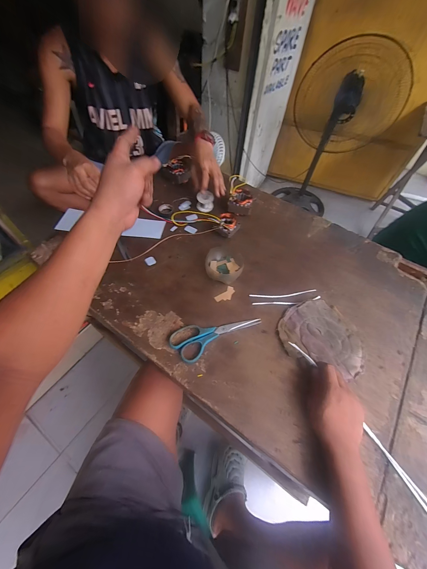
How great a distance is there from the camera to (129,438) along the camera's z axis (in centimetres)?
45.6

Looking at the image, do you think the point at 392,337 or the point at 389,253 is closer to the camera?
the point at 392,337

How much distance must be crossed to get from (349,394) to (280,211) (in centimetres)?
55.9

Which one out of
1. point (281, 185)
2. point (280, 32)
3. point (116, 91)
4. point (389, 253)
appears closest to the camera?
point (389, 253)

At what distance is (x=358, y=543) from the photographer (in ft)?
0.961

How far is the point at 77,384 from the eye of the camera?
1.024 metres

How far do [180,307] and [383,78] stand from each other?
1.495m

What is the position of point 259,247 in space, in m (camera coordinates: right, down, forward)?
(0.129, -0.103, 0.643)

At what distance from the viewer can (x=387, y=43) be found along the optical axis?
103.1 centimetres

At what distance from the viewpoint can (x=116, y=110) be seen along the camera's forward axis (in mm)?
856

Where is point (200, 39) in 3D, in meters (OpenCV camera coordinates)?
(-0.071, -1.345, 1.257)

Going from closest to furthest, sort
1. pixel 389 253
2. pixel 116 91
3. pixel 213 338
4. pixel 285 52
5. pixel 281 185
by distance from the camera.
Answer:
pixel 213 338
pixel 389 253
pixel 116 91
pixel 285 52
pixel 281 185

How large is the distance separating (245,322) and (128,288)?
29.1 centimetres

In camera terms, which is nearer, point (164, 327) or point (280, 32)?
point (164, 327)

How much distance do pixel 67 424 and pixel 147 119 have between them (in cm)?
128.3

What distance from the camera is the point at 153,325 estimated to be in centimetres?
51.0

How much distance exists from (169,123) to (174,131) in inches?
2.06

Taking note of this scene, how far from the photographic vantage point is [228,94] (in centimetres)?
124.8

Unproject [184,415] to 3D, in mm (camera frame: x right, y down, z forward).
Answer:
(-117, 531, 932)

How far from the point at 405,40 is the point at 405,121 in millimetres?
398

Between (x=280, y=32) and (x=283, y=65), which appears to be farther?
(x=283, y=65)

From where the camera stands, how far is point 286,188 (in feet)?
6.218

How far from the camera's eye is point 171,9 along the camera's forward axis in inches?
43.75
